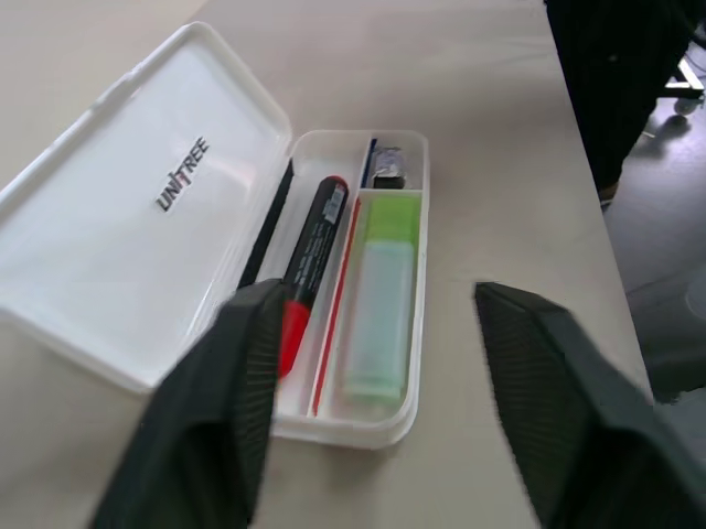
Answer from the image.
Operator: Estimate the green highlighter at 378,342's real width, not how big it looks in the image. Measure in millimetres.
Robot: about 26 millimetres
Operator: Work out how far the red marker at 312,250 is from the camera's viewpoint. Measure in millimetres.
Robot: about 210 millimetres
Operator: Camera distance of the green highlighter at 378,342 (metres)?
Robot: about 0.184 metres
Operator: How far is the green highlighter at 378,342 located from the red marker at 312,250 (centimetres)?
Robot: about 5.6 centimetres
